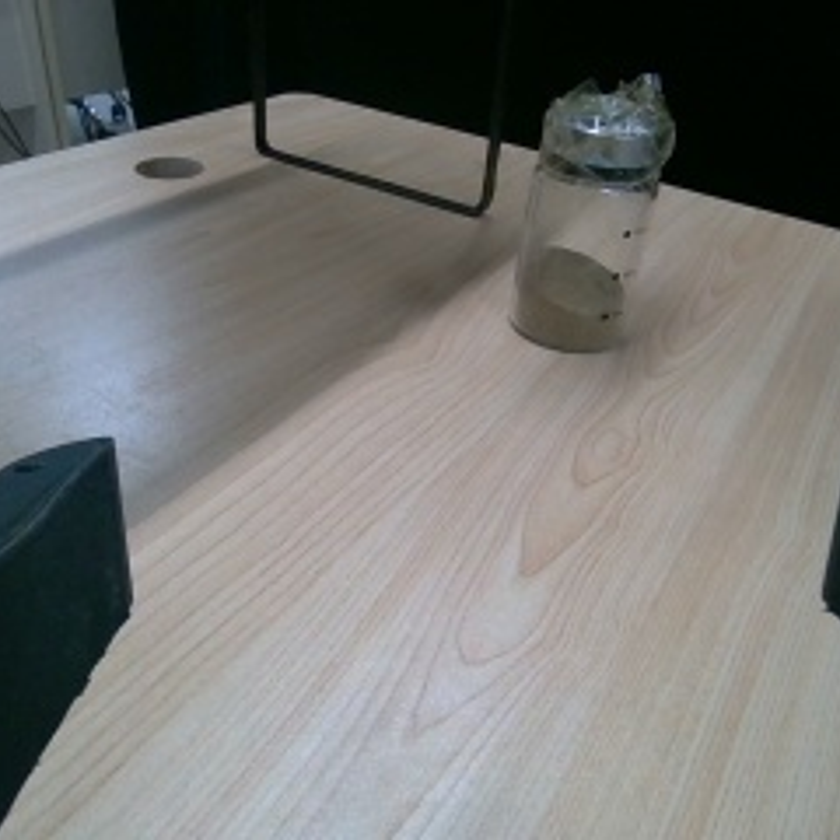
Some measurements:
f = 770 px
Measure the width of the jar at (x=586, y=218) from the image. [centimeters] 7.2 cm
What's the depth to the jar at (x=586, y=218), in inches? 18.0 in
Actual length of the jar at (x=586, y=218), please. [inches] 6.5 in
